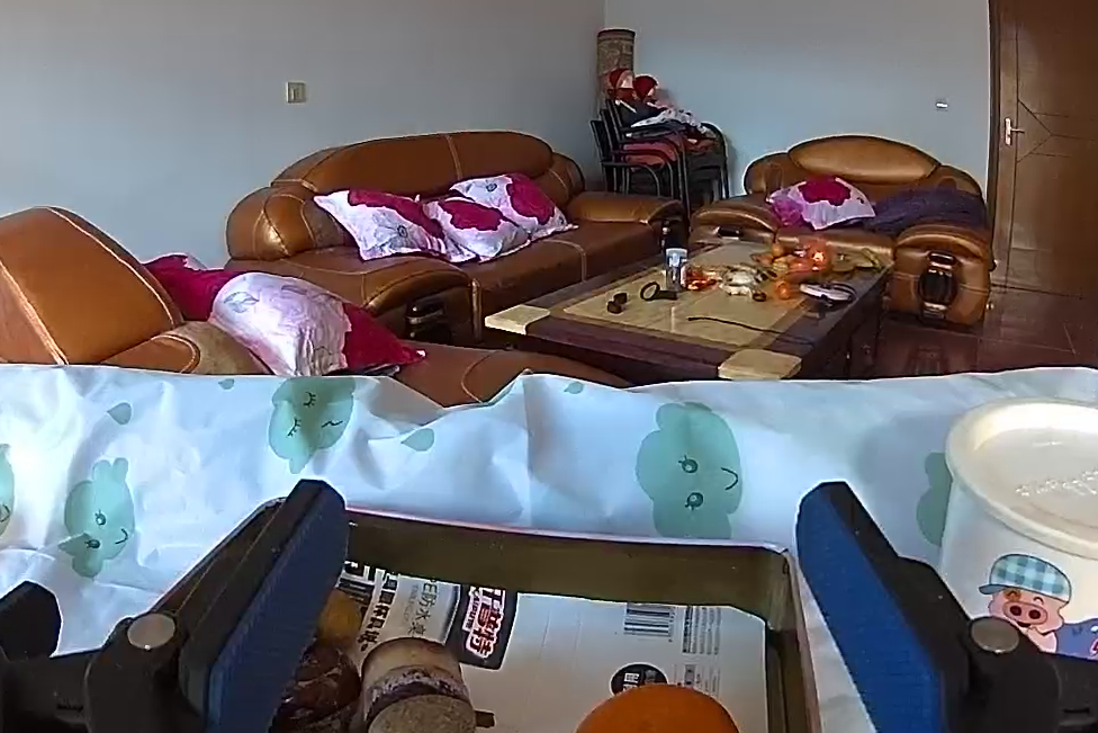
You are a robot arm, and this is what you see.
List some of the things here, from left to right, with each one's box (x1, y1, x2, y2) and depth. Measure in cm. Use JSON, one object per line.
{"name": "pink floral pillow", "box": [209, 272, 425, 376], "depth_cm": 130.2}
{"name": "brown leather sofa", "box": [226, 132, 683, 342], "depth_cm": 238.3}
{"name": "pink floral pillow", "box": [314, 189, 466, 260], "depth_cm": 238.8}
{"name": "pink floral pillow", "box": [423, 195, 532, 260], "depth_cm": 272.1}
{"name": "pink floral pillow", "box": [453, 173, 575, 239], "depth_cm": 310.8}
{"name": "wooden coffee table", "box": [485, 241, 886, 384], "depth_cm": 168.3}
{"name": "brown leather sofa", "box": [693, 135, 993, 325], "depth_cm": 284.9}
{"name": "pink floral pillow", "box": [766, 176, 875, 231], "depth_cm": 329.0}

